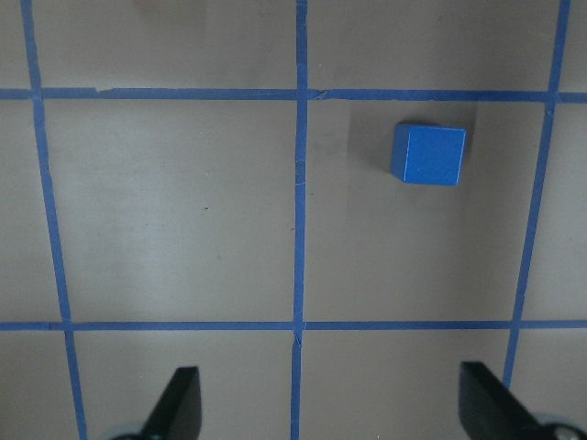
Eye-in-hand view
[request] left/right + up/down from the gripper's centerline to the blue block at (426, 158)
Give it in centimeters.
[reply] right 10.1 cm; up 8.8 cm
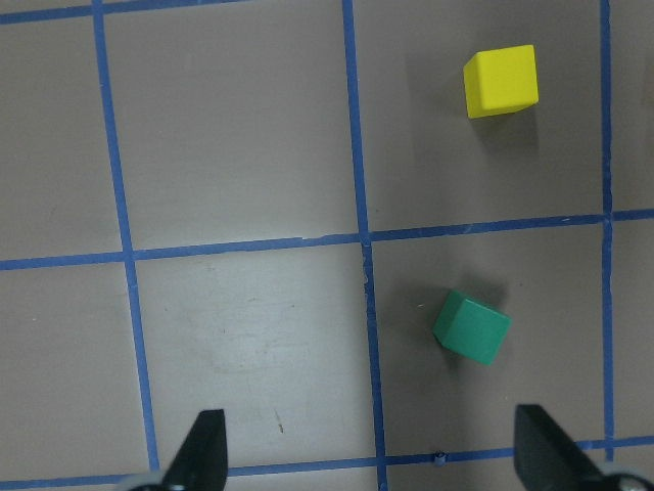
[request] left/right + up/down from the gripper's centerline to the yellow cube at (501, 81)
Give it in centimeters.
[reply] right 13.5 cm; up 17.2 cm
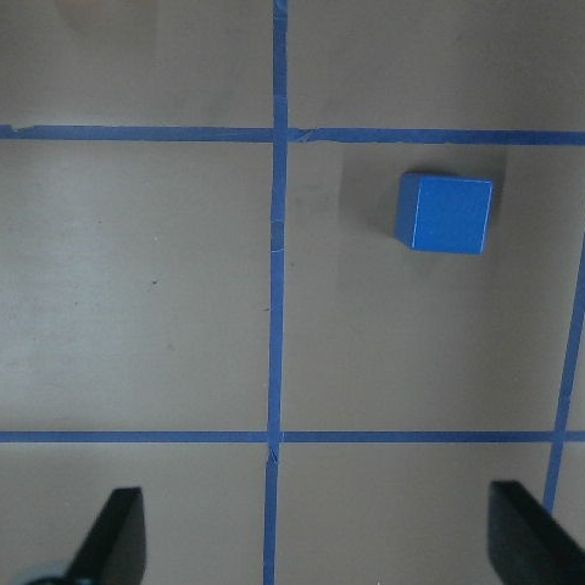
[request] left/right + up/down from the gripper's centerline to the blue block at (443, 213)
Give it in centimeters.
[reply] right 10.2 cm; up 8.5 cm
